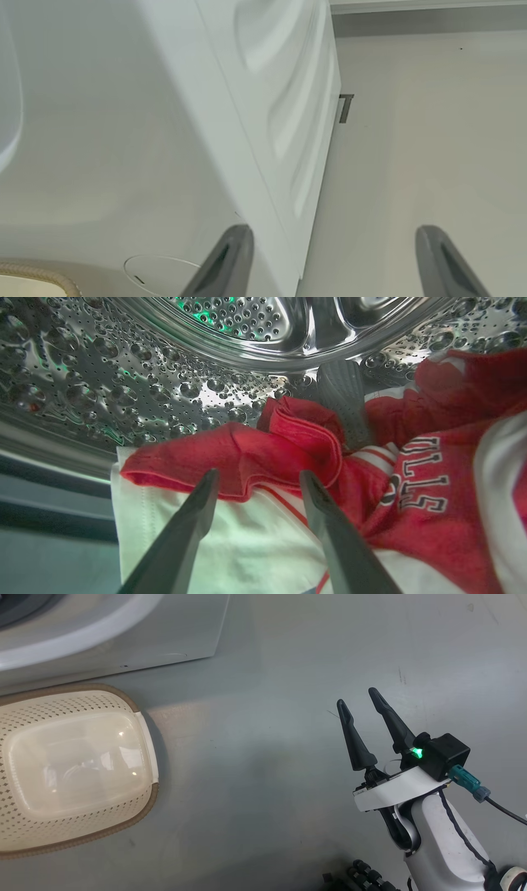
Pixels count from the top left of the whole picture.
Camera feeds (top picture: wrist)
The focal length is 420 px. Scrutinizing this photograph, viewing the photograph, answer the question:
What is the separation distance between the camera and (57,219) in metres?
0.382

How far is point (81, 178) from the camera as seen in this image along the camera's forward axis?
1.084 ft

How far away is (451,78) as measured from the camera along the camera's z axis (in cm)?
73.9

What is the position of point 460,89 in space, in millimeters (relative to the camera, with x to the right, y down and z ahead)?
(331, -102, 707)

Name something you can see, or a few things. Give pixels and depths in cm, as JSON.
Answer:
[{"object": "washing machine", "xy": [182, 107], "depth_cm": 26.3}]

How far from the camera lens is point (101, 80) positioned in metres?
0.262

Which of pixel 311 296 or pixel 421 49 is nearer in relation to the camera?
pixel 311 296

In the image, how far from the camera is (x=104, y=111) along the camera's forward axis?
0.279m

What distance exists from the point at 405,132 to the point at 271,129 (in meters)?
0.341

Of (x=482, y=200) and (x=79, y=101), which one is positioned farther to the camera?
(x=482, y=200)

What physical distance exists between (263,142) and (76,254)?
21.9cm

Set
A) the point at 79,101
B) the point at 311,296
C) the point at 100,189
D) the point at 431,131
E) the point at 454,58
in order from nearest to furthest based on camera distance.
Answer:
the point at 79,101, the point at 100,189, the point at 311,296, the point at 431,131, the point at 454,58

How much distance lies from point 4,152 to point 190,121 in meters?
0.171

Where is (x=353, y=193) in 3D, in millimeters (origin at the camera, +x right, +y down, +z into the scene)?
(125, 62, 586)

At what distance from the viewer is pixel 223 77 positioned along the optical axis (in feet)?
1.002

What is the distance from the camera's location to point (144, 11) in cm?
23.0

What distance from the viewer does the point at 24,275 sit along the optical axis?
1.340 feet

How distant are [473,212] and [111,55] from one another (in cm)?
45.1
